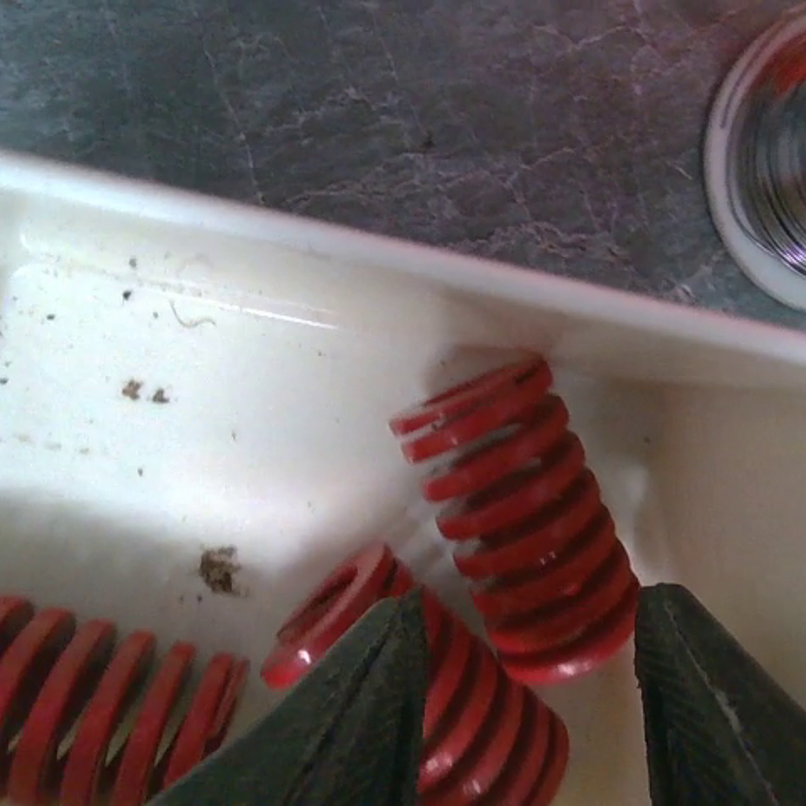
What size is the large red spring seen at [526, 519] along its longest edge? Round it.
5 cm
Is the large red spring seen at [526, 519] small enough across to fit a 6 cm opening? Answer yes or no.
Yes
For the log: distance between the small red spring seen at [52, 675] and the large red spring seen at [526, 519]? Round it.
8 cm
